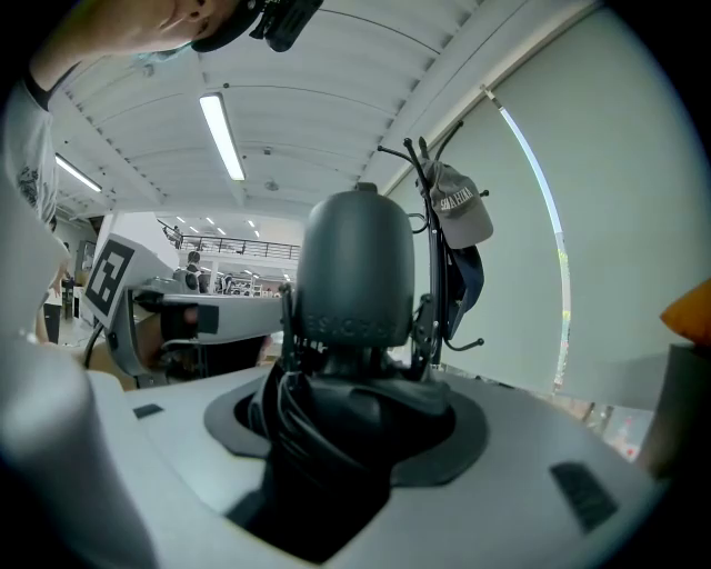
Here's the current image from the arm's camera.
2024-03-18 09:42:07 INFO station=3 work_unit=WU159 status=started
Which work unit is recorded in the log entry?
WU159
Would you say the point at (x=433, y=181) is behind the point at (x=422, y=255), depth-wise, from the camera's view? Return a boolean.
false
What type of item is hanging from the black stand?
Caps.
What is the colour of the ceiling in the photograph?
The ceiling is white.
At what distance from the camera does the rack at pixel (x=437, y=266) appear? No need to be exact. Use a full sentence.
Along the camera's viewing axis, the rack at pixel (x=437, y=266) is 0.4 m out.
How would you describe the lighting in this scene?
Bright indoor lighting.
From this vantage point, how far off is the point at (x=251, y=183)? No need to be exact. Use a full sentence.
Looking through the camera, the point at (x=251, y=183) is about 2.3 m away.
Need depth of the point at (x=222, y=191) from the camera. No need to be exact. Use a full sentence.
Measured from the camera, the point at (x=222, y=191) is 2.3 m away.
